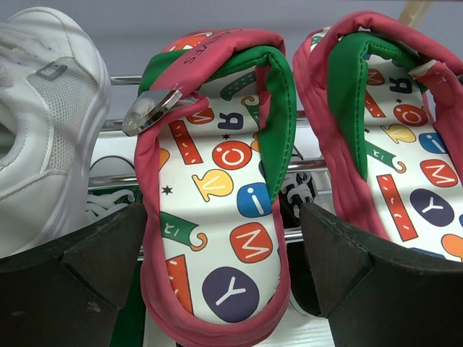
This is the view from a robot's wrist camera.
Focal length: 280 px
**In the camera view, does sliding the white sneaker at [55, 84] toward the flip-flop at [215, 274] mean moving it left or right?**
right

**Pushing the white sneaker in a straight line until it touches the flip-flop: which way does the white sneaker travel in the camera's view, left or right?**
right

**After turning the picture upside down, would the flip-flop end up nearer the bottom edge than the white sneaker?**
no

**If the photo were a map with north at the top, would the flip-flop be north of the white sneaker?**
no

